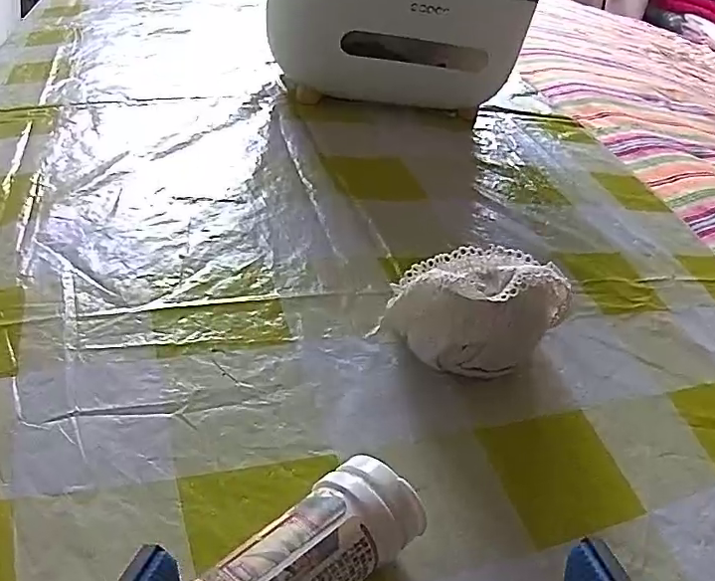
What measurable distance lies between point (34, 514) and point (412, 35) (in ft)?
1.268

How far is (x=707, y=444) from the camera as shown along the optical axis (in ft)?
0.819

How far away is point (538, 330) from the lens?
0.235 m

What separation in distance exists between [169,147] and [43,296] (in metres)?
0.158

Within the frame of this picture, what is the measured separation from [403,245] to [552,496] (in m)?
0.160

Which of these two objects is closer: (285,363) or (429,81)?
(285,363)

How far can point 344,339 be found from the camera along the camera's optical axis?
0.258 meters

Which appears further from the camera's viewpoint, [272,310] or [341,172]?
[341,172]

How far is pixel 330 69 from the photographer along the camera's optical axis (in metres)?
0.435

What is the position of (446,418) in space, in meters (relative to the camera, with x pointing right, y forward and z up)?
(0.035, 0.234, -0.050)

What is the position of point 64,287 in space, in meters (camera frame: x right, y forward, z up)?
(-0.132, 0.254, 0.005)

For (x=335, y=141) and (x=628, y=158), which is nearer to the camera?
(x=335, y=141)

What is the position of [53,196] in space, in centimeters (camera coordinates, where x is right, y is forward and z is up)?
(-16.9, 31.0, 5.7)

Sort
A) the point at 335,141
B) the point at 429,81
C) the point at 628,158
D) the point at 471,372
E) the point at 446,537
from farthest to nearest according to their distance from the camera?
the point at 628,158, the point at 429,81, the point at 335,141, the point at 471,372, the point at 446,537

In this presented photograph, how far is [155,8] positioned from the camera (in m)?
0.652

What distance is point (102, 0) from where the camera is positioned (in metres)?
0.667

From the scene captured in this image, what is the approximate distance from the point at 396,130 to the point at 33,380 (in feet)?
1.054

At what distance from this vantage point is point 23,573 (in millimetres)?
151

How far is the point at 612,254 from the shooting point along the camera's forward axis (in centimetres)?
36.9

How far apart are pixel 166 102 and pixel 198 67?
8.9 centimetres

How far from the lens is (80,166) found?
33.7 cm

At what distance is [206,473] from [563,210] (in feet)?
1.008

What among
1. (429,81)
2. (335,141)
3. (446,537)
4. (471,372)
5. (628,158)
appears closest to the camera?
(446,537)
